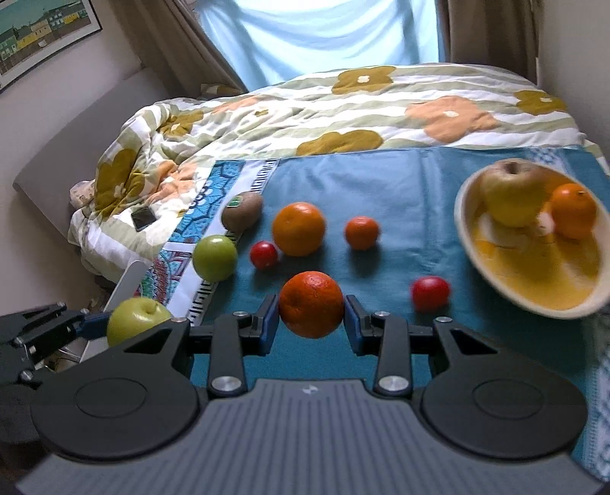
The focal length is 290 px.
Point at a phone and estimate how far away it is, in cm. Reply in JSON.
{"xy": [143, 217], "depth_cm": 85.0}
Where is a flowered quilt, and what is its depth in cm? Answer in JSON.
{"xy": [164, 153], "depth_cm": 102.9}
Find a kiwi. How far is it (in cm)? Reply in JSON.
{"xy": [242, 212], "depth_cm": 34.5}
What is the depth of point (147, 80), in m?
1.335
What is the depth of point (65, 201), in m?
0.884
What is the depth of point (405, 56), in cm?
128.8
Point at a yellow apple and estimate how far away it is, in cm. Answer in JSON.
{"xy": [513, 191], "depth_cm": 21.4}
